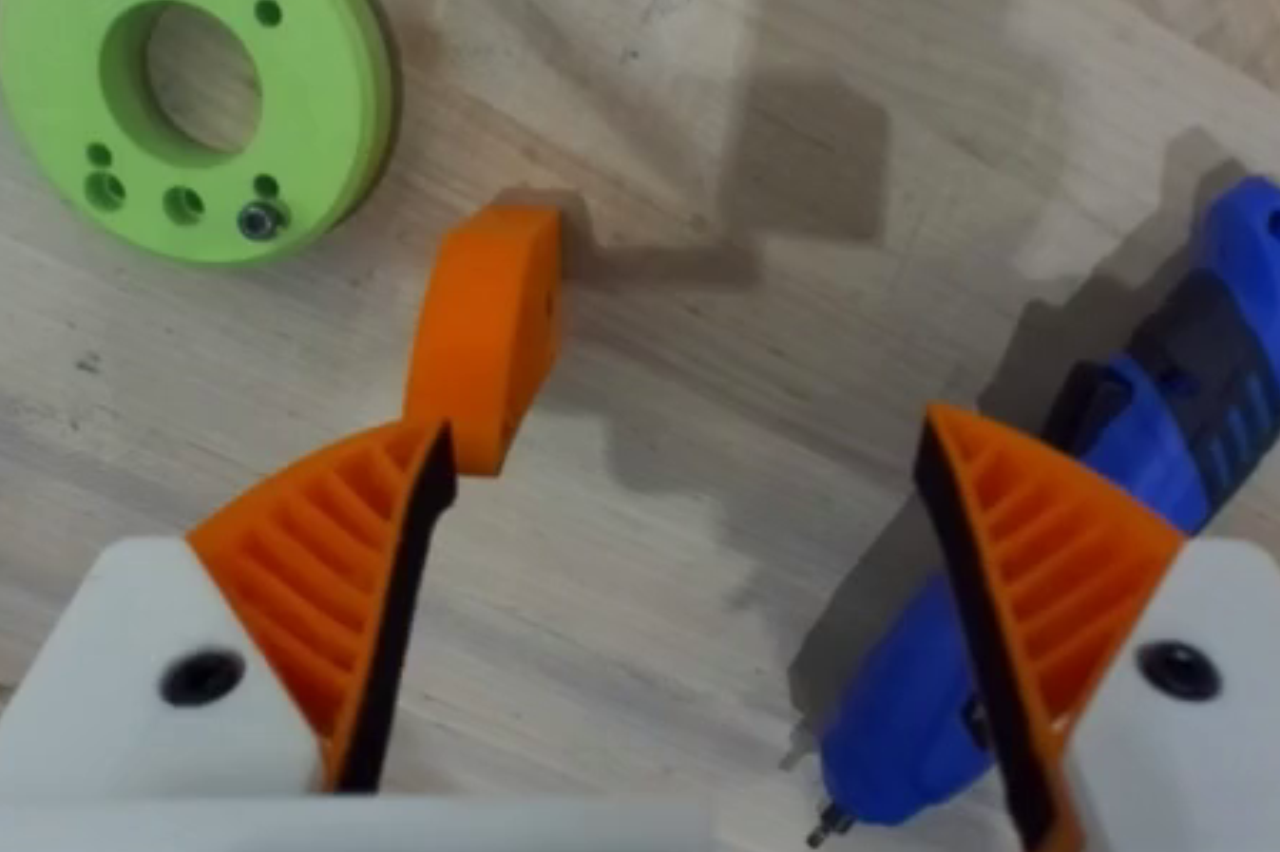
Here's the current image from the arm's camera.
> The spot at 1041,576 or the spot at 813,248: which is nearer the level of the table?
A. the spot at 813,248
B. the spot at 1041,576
A
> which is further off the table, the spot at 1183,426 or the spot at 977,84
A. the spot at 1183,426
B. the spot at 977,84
A
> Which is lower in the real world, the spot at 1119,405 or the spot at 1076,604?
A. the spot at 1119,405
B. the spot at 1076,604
A
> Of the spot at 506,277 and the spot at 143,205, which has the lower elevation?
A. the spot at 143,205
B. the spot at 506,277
A
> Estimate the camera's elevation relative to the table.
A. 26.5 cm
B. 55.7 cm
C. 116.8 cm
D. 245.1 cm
A
